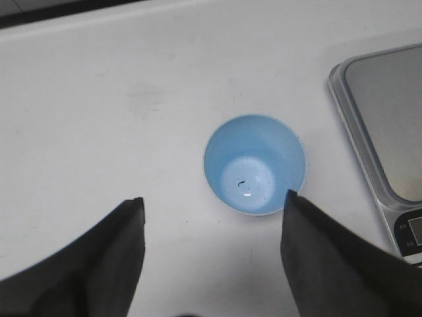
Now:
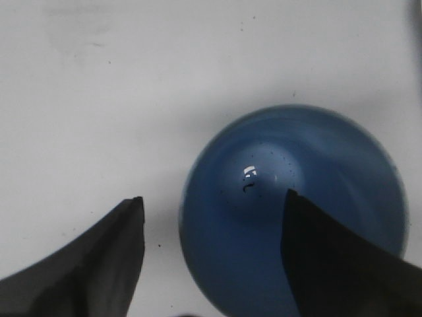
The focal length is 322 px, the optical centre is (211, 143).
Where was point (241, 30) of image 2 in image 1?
[234, 100]
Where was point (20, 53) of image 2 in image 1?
[112, 115]
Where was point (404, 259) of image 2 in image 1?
hidden
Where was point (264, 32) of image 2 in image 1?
[246, 101]
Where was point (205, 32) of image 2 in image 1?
[214, 102]
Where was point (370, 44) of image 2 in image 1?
[306, 106]
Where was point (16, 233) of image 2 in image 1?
[100, 216]
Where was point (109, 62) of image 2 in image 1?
[161, 119]
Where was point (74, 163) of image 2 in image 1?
[138, 174]
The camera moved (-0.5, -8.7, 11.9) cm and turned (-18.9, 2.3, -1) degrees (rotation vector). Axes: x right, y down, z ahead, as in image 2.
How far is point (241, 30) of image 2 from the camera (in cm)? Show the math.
Match in image 1: (234, 100)
Lens distortion: small
Corrected for the turn = (234, 100) rotated by (18.9, -2.3, 1) degrees = (225, -17)
Disparity in y = -17 - 30 = -47 px
Pixels from centre = -17 - 143 = -160 px
Depth = (focal length · move down - pixels from centre · move ahead) / disparity = (322 · (-8.7) - (-160) · 11.9) / (-47) = (-2801.4 - (-1904)) / (-47) = -897.4 / (-47) = 19.1 cm
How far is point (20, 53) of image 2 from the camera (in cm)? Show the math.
Match in image 1: (112, 115)
Lens distortion: small
Corrected for the turn = (112, 115) rotated by (18.9, -2.3, 1) degrees = (89, -3)
Disparity in x = 89 - 20 = 69 px
Pixels from centre = 89 - 211 = -122 px
Depth = (focal length · move right - pixels from centre · move ahead) / disparity = (322 · (-0.5) - (-122) · 11.9) / 69 = (-161 - (-1451.8)) / 69 = 1290.8 / 69 = 18.7 cm
